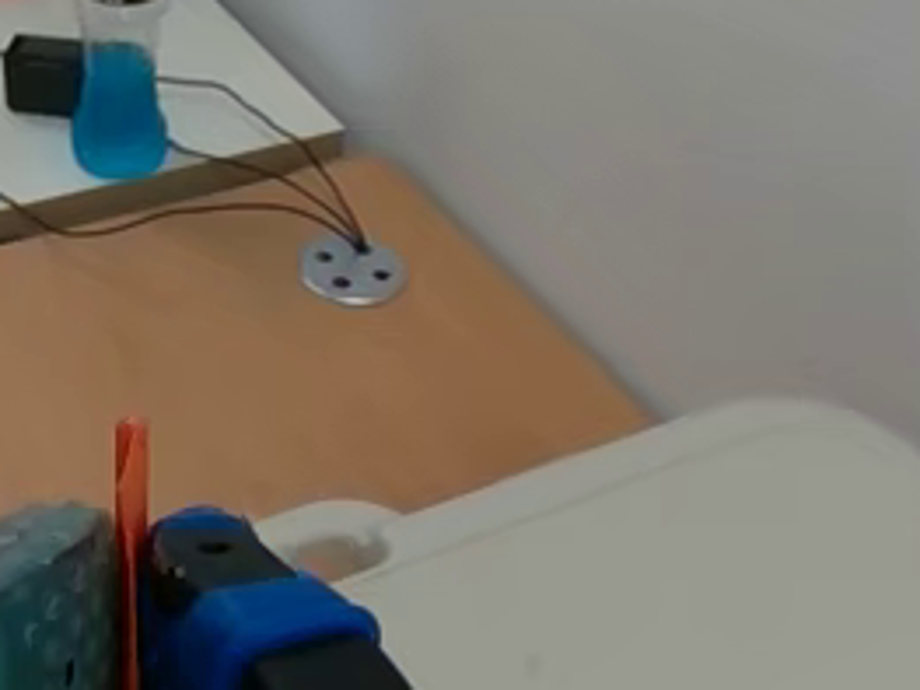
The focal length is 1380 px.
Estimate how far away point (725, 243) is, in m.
0.774
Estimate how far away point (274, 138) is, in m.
1.016
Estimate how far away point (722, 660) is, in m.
0.460
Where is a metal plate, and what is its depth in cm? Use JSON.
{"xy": [348, 274], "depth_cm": 93.2}
